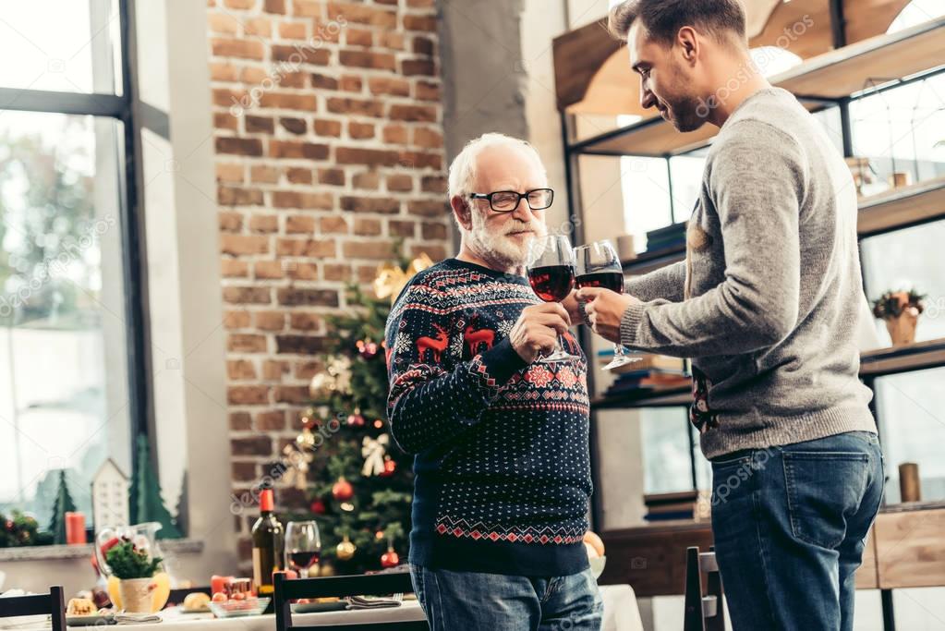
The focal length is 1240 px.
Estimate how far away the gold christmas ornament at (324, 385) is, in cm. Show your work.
Edge pixels: (308, 386), (336, 386)
Actual span ~ 10.1 cm
Span in the image = 336 - 308 = 28 px
Depth = focal length * actual span / span in the image = 1240 * 10.1 / 28 = 447.3 cm
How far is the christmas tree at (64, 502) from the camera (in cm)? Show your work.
Edge pixels: (65, 471), (53, 543)
Actual span ~ 27.1 cm
Span in the image = sqrt((65 - 53)**2 + (543 - 471)**2) = 73 px
Depth = focal length * actual span / span in the image = 1240 * 27.1 / 73 = 460.3 cm
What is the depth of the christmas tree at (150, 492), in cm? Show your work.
Edge pixels: (138, 435), (174, 538)
Actual span ~ 41.6 cm
Span in the image = sqrt((174 - 138)**2 + (538 - 435)**2) = 109 px
Depth = focal length * actual span / span in the image = 1240 * 41.6 / 109 = 473.2 cm
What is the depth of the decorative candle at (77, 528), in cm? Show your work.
Edge pixels: (74, 511), (77, 545)
Actual span ~ 12.3 cm
Span in the image = sqrt((77 - 74)**2 + (545 - 511)**2) = 34 px
Depth = focal length * actual span / span in the image = 1240 * 12.3 / 34 = 448.6 cm
